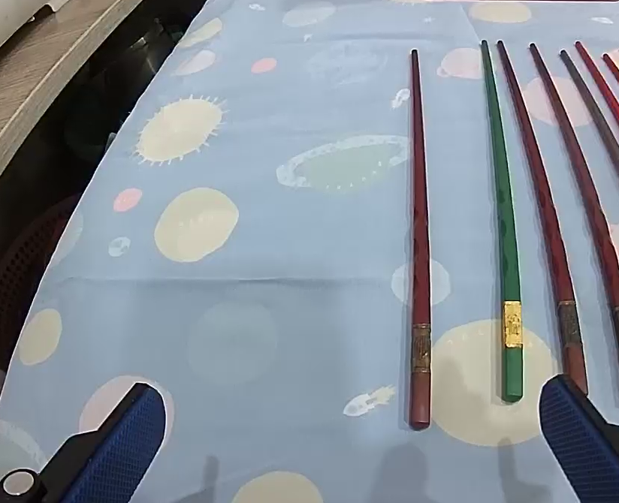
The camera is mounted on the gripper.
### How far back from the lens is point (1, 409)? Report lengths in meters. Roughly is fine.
Around 0.20 m.

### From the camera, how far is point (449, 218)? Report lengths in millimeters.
I'd estimate 204 mm.

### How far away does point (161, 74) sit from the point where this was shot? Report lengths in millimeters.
Roughly 355 mm.

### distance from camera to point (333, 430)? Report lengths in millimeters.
Somewhere near 162 mm.

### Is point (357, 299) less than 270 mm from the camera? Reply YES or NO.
YES

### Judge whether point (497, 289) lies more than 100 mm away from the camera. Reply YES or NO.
YES

